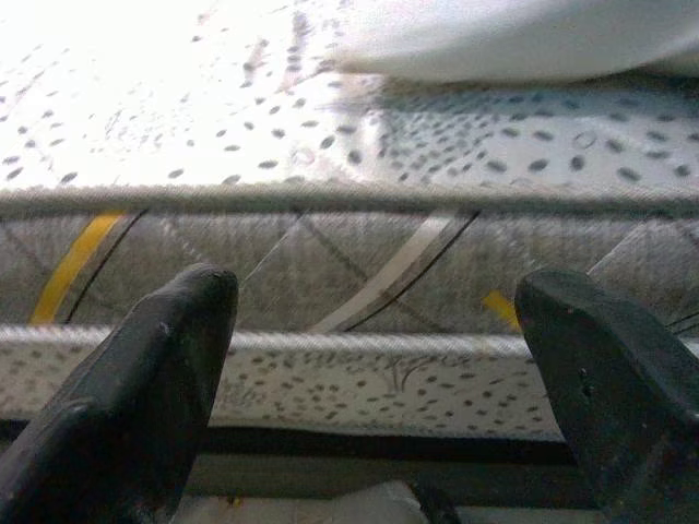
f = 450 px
Q1. From this vantage point, how far off is the mattress located at 360,251?
A. 0.046 m
B. 0.186 m
C. 0.093 m
D. 0.374 m
A1. B

Q2. Please tell me the depth of pixel 658,289 as seen from the camera.
A. 0.179 m
B. 0.097 m
C. 0.612 m
D. 0.331 m
A2. A

Q3. Identify whichever of pixel 228,129 and pixel 676,219 lies farther from the camera.
A. pixel 676,219
B. pixel 228,129
A3. B

Q4. Where along the depth axis is pixel 470,32, counting from the camera?
A. 0.321 m
B. 0.185 m
A4. B

Q5. How far are pixel 470,32 and the mattress located at 360,251 from each other?
A. 0.058 m
B. 0.103 m
C. 0.181 m
A5. B

Q6. How far would I have to move to get from pixel 154,400 to pixel 252,262 in a straight line?
A. 0.134 m
B. 0.235 m
A6. A

